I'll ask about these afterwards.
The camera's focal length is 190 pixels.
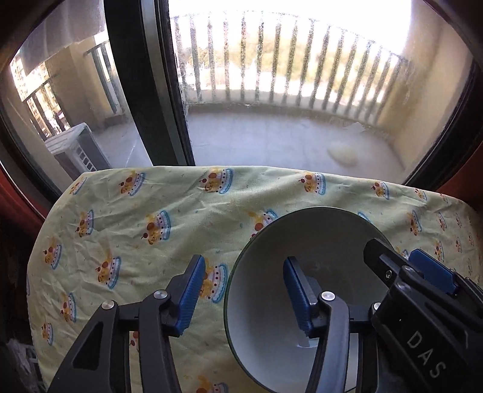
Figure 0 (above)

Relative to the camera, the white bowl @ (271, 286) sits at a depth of 11.2cm.
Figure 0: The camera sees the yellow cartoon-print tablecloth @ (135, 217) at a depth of 18.6cm.
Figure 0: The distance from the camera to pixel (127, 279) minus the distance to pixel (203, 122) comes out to -23.1cm.
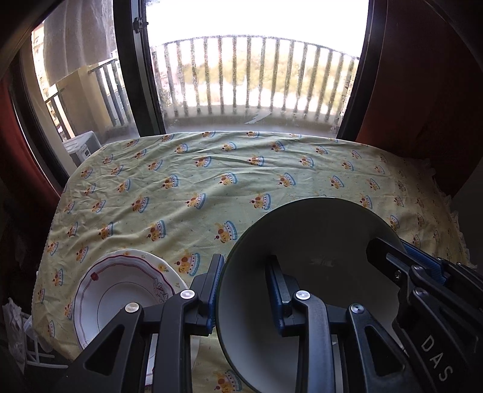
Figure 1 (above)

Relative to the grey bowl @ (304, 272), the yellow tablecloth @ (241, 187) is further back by 22.9cm.
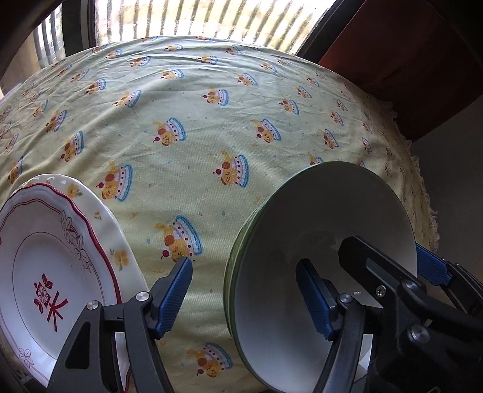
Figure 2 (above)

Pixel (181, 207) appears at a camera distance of 15.6cm.
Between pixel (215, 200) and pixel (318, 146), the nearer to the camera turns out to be pixel (215, 200).
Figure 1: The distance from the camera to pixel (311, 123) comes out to 62.6cm.
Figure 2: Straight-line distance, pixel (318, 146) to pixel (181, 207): 20.5cm.
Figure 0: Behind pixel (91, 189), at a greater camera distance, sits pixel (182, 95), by 11.8cm.
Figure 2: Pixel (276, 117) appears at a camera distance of 23.0cm.
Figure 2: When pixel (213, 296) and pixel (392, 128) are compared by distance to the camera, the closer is pixel (213, 296).
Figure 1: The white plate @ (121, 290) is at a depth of 20.1cm.
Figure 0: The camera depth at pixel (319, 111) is 34.0cm.
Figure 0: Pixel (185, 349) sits 12.3cm from the camera.
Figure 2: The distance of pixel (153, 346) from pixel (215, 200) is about 13.5cm.
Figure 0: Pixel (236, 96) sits 33.0cm from the camera.
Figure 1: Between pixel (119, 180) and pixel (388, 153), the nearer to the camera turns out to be pixel (119, 180).
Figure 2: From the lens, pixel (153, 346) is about 4.7cm away.
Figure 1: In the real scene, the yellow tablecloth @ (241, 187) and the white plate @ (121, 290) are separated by 27.0cm, point to point.
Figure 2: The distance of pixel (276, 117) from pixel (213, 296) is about 22.9cm.
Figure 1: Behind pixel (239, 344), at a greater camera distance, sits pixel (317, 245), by 4.1cm.
